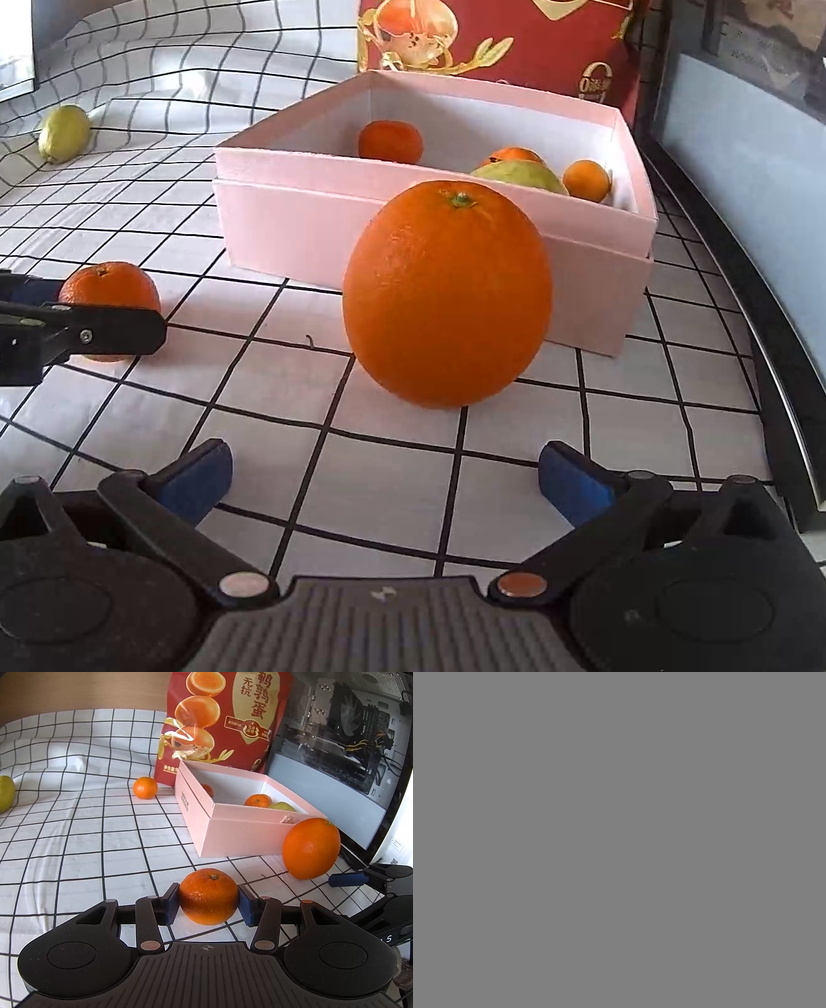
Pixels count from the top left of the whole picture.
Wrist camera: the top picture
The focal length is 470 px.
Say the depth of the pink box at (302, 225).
approximately 20.4 centimeters
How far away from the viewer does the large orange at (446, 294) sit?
approximately 12.3 centimeters
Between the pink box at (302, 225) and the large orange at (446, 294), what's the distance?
approximately 10.7 centimeters
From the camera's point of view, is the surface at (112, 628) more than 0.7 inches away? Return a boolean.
true
